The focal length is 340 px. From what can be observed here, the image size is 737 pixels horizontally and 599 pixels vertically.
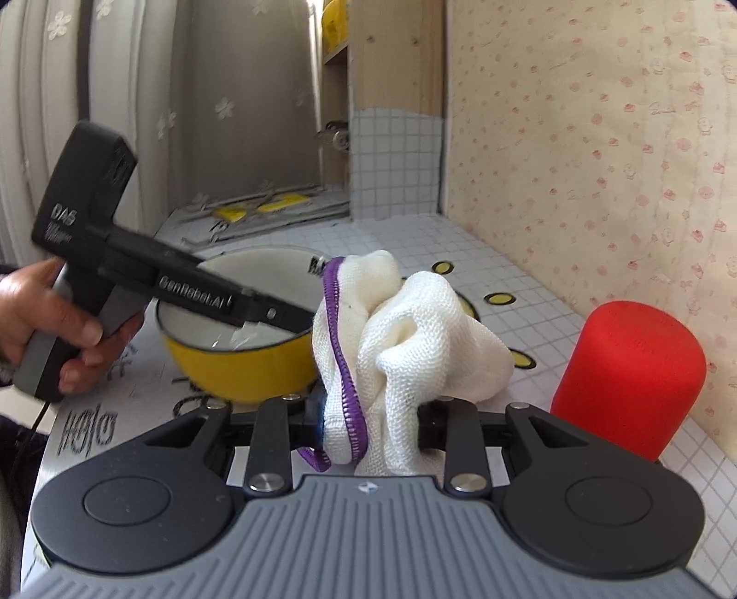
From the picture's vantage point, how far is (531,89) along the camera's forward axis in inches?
10.39

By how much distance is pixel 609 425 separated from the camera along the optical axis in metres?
0.123

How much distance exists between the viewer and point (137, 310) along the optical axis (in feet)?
0.550

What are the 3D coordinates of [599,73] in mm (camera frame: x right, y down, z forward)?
(183, -181, 183)

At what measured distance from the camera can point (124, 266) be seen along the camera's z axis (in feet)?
0.439

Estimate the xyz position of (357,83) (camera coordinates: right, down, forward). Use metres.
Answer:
(-0.017, -0.281, 0.383)

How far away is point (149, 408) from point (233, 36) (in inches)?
22.33

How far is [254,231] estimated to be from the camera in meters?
0.442

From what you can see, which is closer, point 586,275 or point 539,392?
point 539,392

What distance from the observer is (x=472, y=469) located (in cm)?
6.0

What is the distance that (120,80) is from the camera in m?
0.281

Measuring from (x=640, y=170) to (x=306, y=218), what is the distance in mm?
414

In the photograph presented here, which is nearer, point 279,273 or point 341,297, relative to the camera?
point 341,297

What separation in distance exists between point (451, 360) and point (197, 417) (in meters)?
0.072

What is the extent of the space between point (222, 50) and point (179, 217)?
0.309 meters

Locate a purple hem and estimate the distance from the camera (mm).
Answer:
[345,382], 100 mm

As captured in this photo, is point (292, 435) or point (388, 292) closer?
point (292, 435)

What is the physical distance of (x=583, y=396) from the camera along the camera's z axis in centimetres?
13.8

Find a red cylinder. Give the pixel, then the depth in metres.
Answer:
[631, 373], 0.113 metres
